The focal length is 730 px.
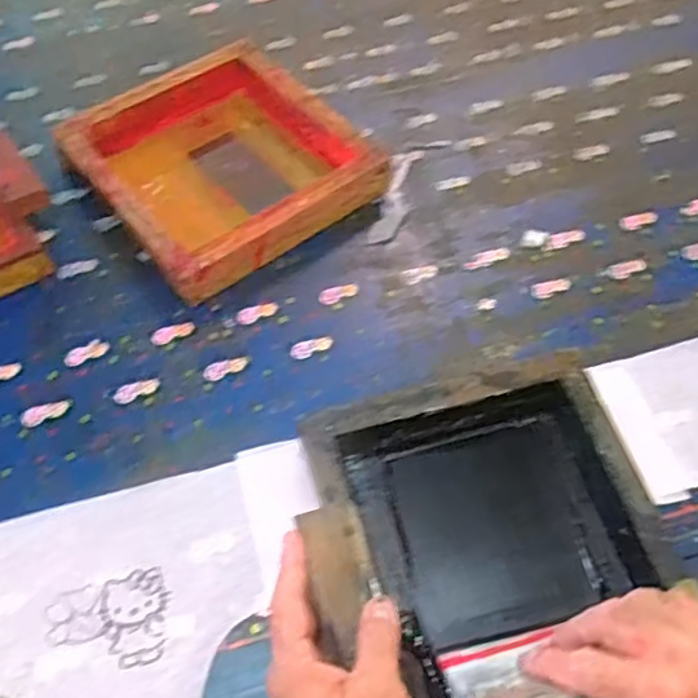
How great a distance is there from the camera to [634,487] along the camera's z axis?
52.0 cm

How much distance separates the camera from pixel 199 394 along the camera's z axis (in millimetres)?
621

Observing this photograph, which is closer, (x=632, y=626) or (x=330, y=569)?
(x=632, y=626)

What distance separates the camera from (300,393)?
620 millimetres

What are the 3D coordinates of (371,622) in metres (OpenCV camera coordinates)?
(0.014, 0.165, 0.442)

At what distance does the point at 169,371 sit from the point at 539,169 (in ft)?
1.40

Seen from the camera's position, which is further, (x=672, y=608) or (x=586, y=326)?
(x=586, y=326)

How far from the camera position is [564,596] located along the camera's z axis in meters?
0.52

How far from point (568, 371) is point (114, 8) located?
760mm

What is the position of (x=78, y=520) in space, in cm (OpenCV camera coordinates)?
(-20.7, 13.1, 56.0)

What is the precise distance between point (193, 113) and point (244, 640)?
551 millimetres

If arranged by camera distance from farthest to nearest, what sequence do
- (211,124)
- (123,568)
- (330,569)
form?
(211,124)
(123,568)
(330,569)

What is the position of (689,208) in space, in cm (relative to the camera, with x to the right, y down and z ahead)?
(33.9, -14.0, 73.1)

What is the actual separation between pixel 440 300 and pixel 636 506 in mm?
252

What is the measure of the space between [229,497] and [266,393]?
0.316ft

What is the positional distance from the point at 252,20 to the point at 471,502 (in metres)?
0.68

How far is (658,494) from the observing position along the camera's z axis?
0.57 metres

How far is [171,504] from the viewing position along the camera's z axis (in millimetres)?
564

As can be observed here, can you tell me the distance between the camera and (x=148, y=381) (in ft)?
2.07

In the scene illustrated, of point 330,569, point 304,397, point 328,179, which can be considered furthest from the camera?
point 328,179

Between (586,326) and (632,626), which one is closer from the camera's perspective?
(632,626)

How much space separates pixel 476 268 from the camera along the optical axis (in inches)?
27.20

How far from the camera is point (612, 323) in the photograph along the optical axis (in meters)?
0.66
